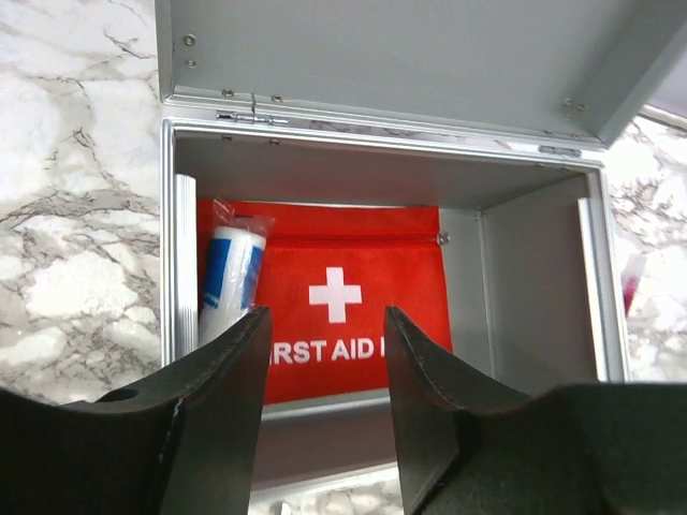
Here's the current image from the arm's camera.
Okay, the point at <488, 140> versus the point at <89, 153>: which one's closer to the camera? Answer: the point at <488, 140>
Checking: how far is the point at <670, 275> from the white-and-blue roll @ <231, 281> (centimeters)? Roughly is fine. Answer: around 46 centimetres
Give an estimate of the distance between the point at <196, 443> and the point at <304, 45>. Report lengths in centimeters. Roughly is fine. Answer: around 18 centimetres
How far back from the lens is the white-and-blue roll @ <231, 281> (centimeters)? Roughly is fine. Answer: around 24 centimetres
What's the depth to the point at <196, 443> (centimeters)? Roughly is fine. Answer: around 7 centimetres
